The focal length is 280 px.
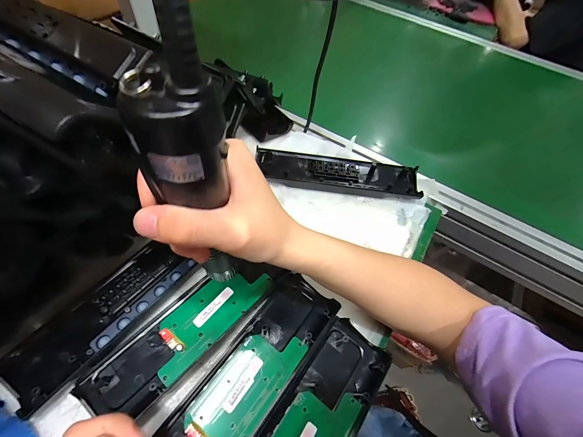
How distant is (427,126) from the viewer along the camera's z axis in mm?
1235

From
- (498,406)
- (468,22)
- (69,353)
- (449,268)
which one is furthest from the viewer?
(449,268)

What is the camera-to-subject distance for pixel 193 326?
0.282 m

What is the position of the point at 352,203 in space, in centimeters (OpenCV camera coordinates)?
(9.0, -2.2, 40.8)

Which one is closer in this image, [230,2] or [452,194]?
[452,194]

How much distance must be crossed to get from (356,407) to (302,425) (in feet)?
0.174

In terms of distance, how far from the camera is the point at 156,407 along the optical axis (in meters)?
0.252

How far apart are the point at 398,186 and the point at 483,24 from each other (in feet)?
2.434

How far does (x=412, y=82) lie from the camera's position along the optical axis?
1.121m

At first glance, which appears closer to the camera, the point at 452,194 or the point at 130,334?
the point at 130,334

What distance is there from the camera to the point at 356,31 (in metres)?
1.141

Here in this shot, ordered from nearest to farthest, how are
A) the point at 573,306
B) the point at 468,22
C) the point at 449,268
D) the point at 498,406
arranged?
1. the point at 498,406
2. the point at 573,306
3. the point at 468,22
4. the point at 449,268

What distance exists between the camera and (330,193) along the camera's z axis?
1.341ft

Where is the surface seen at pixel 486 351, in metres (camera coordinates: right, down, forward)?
(0.164, 0.112, 0.235)

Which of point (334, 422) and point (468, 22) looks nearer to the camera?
point (334, 422)

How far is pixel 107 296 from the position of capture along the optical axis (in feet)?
0.956

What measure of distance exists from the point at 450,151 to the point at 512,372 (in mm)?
1175

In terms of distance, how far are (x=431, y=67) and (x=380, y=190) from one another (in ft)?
2.789

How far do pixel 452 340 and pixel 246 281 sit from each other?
0.706ft

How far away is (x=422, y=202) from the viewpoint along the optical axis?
1.371 ft

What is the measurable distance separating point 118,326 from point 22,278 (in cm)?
9.6

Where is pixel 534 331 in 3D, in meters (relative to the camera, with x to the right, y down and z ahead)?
(0.206, 0.096, 0.237)

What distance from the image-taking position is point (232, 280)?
314mm
